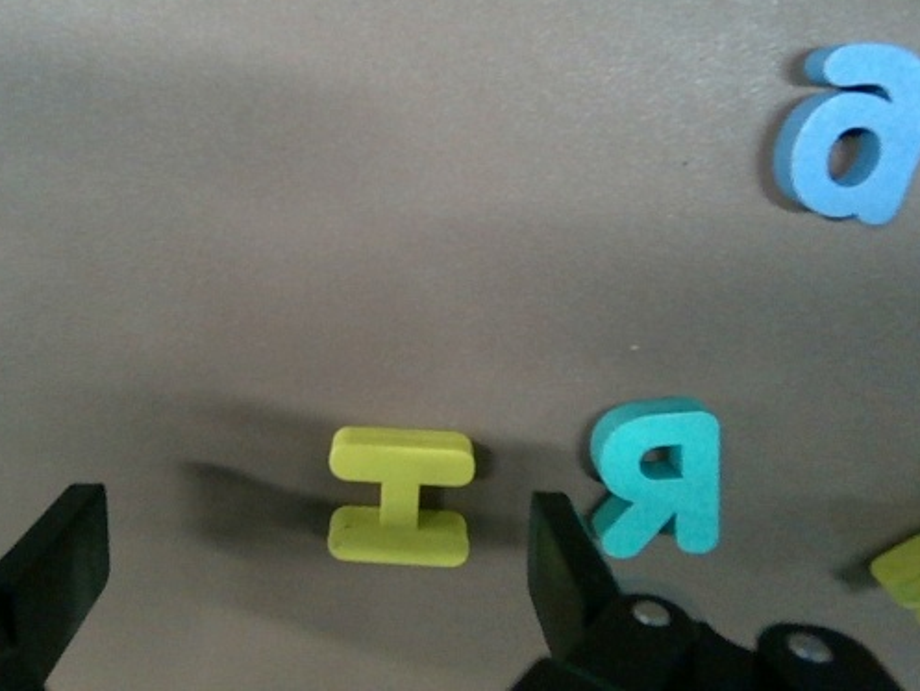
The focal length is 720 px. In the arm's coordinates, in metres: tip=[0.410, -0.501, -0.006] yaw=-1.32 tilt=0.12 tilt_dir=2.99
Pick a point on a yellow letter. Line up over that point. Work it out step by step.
Yellow letter: pixel (400, 497)
Spot straight below the gripper: (320, 524)
Error right in the image ≈ 0.019 m
Error up in the image ≈ 0.009 m
Image right, in the arm's axes = (cos(yaw), sin(yaw)) = (cos(-1.32), sin(-1.32)) = (0.248, -0.969)
Image up, in the arm's axes = (-sin(yaw), cos(yaw)) = (0.969, 0.248)
Move = error right × image right + error up × image up = 0.019 × (0.248, -0.969) + 0.009 × (0.969, 0.248) = (0.013, -0.016) m
Target = tip + move = (0.410, -0.501) + (0.013, -0.016) = (0.423, -0.517) m
Distance to move = √(0.013² + (-0.016)²) = 0.021 m
Lined up to begin with (within 0.02 m)? 0.021 ≥ 0.02, so no
